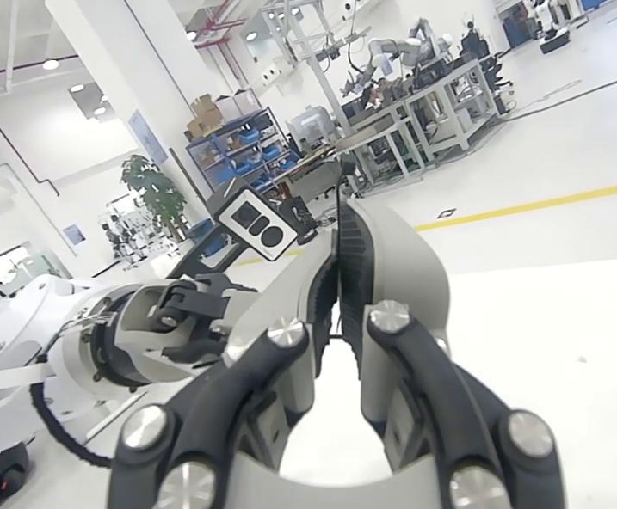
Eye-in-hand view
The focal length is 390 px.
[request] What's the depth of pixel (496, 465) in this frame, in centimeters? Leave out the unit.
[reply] 6.3
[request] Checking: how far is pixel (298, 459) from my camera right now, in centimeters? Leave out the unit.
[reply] 46.1
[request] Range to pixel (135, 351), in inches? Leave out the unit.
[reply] 8.9
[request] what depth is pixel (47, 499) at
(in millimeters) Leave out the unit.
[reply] 2174
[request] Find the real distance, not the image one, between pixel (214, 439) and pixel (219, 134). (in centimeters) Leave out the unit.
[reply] 513.7
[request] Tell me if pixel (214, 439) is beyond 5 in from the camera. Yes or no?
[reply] no
